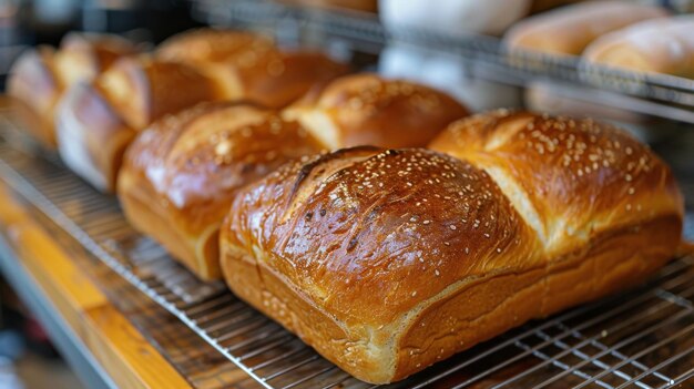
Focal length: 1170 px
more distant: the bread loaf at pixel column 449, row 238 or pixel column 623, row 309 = pixel column 623, row 309
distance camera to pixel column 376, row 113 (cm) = 70
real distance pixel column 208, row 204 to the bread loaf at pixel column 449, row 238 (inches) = 6
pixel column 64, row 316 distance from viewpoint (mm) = 650
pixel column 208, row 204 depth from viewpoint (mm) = 633
